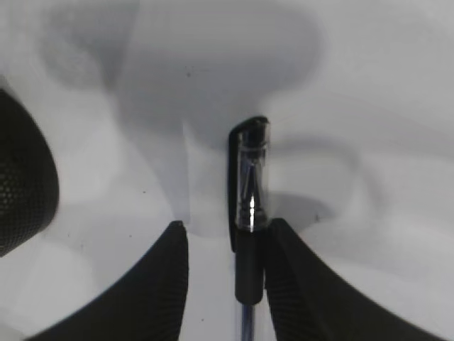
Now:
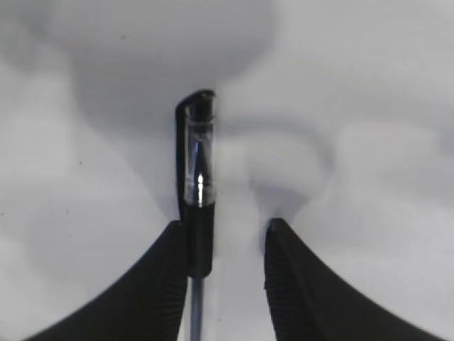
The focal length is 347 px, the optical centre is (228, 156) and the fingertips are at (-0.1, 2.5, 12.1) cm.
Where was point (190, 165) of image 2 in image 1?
[242, 189]
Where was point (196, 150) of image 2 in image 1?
[248, 173]
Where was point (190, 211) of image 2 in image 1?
[241, 235]
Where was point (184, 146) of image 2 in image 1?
[236, 171]
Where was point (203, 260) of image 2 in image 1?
[254, 287]
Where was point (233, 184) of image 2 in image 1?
[284, 211]
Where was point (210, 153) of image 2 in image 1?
[262, 178]
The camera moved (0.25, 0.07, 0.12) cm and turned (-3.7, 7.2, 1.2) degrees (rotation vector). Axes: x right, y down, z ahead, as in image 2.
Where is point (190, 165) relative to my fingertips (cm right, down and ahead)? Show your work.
Same point in image 1: (242, 189)
Lens distortion: small
Without the rotation = (242, 189) rotated by (3.7, -7.2, -1.2) degrees = (199, 167)
Disparity in x = 199 - 190 = 9 px, too small to triangulate
Depth by eye: about 10.3 cm
Right of the camera = (x - centre x) * depth / focal length = (190 - 228) * 10.3 / 347 = -1.1 cm
Down from the camera = (y - centre y) * depth / focal length = (165 - 156) * 10.3 / 347 = 0.3 cm
Offset = (right, down, depth) - fingertips = (-1.1, 0.3, 10.3) - (-0.1, 2.5, 12.1) = (-1.0, -2.2, -1.8) cm
Between the fingers? no
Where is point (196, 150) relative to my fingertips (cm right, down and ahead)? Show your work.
Same point in image 1: (248, 173)
Lens distortion: small
Without the rotation = (248, 173) rotated by (3.7, -7.2, -1.2) degrees = (204, 151)
Disparity in x = 204 - 196 = 8 px, too small to triangulate
Depth by eye: about 10.2 cm
Right of the camera = (x - centre x) * depth / focal length = (196 - 228) * 10.2 / 347 = -0.9 cm
Down from the camera = (y - centre y) * depth / focal length = (150 - 156) * 10.2 / 347 = -0.2 cm
Offset = (right, down, depth) - fingertips = (-0.9, -0.2, 10.2) - (-0.1, 2.5, 12.1) = (-0.8, -2.7, -1.9) cm
Between the fingers? no
